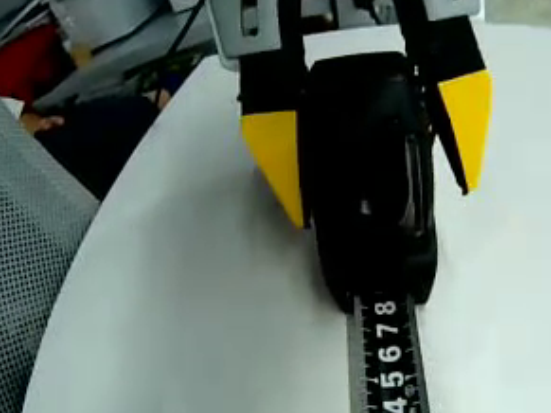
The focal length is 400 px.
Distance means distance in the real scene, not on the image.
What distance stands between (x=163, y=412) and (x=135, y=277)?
0.086 meters

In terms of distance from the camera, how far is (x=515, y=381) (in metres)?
0.116

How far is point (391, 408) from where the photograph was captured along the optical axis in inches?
4.53

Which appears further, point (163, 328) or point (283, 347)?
point (163, 328)

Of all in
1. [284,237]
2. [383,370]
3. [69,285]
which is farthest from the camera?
[69,285]

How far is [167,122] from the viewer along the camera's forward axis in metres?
0.366

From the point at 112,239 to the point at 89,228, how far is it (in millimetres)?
37

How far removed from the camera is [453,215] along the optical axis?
0.607ft

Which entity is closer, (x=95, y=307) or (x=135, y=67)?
(x=95, y=307)

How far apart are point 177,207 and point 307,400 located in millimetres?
156

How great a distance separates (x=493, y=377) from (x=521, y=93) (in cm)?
23.7

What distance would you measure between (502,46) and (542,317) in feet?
1.062

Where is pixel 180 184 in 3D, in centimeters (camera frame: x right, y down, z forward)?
(-6.7, -1.6, 27.5)

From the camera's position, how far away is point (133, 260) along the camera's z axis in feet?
0.756

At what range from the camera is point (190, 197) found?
0.260 meters

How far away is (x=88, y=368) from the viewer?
7.14 inches

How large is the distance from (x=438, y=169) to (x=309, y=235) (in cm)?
8.3

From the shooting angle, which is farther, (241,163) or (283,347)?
(241,163)

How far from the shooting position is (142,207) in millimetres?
270

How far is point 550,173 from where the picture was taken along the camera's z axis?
19.0 centimetres

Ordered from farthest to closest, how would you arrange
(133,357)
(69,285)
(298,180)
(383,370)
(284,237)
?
(69,285) → (284,237) → (133,357) → (298,180) → (383,370)

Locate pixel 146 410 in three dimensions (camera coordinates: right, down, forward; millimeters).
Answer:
(-63, 83, 155)

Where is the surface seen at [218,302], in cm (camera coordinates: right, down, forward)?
(-2.8, 4.4, 18.8)
